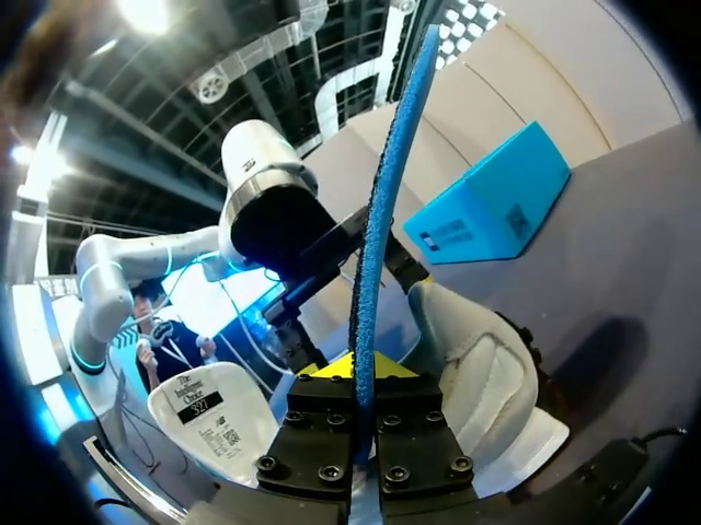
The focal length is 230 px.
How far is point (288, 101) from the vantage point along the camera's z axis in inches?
143.18

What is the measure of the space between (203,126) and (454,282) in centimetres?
482.5

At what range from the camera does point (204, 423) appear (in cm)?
9.0

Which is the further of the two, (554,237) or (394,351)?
(394,351)

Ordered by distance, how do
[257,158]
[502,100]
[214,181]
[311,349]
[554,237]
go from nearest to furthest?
[311,349], [257,158], [554,237], [502,100], [214,181]

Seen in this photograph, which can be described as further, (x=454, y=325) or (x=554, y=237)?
(x=554, y=237)

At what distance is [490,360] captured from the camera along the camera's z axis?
0.076m

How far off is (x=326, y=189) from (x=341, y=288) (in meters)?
0.847

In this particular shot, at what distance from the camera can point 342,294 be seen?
6.480 ft

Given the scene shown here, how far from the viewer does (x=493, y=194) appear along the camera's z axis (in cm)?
28.8

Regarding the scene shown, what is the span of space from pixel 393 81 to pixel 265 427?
247.42 inches

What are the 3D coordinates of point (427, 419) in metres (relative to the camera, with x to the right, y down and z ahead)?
(0.020, 0.050, 0.063)

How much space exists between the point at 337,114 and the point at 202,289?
5008mm

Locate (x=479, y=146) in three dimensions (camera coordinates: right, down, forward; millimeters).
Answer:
(1090, -1190, 1798)

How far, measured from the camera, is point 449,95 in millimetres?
1686

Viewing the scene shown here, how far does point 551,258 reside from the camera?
21.8 centimetres

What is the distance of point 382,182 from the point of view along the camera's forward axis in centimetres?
6.9

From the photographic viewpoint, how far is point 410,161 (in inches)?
69.19

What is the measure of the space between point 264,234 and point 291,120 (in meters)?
5.484

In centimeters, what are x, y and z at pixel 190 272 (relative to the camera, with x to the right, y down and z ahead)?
(-142.4, 2.9, 147.2)

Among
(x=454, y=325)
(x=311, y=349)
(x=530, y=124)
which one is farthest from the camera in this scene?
(x=530, y=124)

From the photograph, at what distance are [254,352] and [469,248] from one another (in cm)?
192.3

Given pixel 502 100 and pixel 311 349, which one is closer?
pixel 311 349
